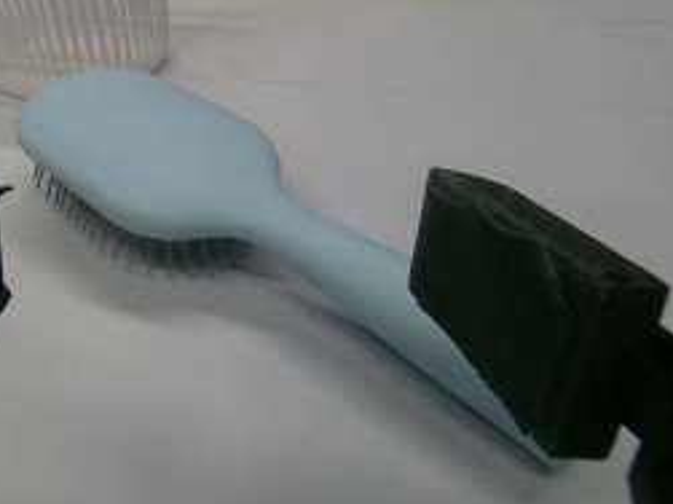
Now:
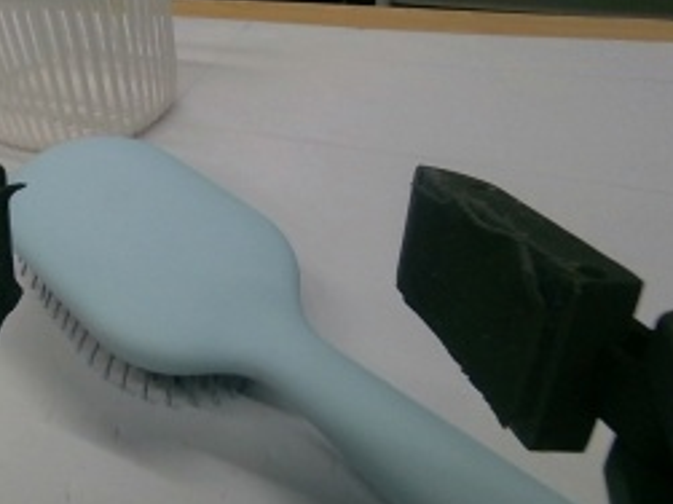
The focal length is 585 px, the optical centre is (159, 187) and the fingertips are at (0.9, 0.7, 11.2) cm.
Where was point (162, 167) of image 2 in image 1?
[156, 88]
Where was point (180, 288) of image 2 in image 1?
[177, 171]
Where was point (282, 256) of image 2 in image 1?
[263, 146]
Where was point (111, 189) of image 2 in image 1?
[114, 106]
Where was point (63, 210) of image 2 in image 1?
[70, 122]
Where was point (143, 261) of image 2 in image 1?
[144, 153]
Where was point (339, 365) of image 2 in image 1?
[315, 221]
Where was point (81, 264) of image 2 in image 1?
[91, 158]
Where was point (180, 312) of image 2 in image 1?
[178, 188]
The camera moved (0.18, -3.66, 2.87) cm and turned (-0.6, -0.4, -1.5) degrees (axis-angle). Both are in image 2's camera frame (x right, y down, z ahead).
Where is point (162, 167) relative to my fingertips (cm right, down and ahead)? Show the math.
Same point in image 1: (156, 88)
Lens distortion: small
Without the rotation = (156, 88) rotated by (0.6, 0.4, 1.5) degrees = (163, 82)
Shift in y = 82 - 167 = -85 px
Pixels from centre = 82 - 187 = -105 px
Depth = (focal length · move down - pixels from centre · move ahead) / shift = (585 · (-3.66) - (-105) · 2.87) / (-85) = (-2141.1 - (-301.35)) / (-85) = -1839.75 / (-85) = 21.6 cm
Right of the camera = (x - centre x) · depth / focal length = (162 - 159) · 21.6 / 585 = 0.1 cm
Down from the camera = (y - centre y) · depth / focal length = (167 - 187) · 21.6 / 585 = -0.7 cm
Offset = (right, down, depth) - fingertips = (0.1, -0.7, 21.6) - (0.9, 0.7, 11.2) = (-0.8, -1.4, 10.4) cm
If I closed now, would that point be between the fingertips? no
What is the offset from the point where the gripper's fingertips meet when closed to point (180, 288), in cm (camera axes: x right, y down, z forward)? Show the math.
Same point in image 1: (177, 171)
Lens distortion: small
Without the rotation = (177, 171) rotated by (0.6, 0.4, 1.5) degrees = (182, 165)
Shift in y = 165 - 288 = -123 px
Pixels from centre = 165 - 187 = -22 px
Depth = (focal length · move down - pixels from centre · move ahead) / shift = (585 · (-3.66) - (-22) · 2.87) / (-123) = (-2141.1 - (-63.14)) / (-123) = -2077.96 / (-123) = 16.9 cm
Right of the camera = (x - centre x) · depth / focal length = (180 - 159) · 16.9 / 585 = 0.6 cm
Down from the camera = (y - centre y) · depth / focal length = (288 - 187) · 16.9 / 585 = 2.9 cm
Offset = (right, down, depth) - fingertips = (0.6, 2.9, 16.9) - (0.9, 0.7, 11.2) = (-0.3, 2.2, 5.7) cm
If I closed now, would that point be between the fingertips? no
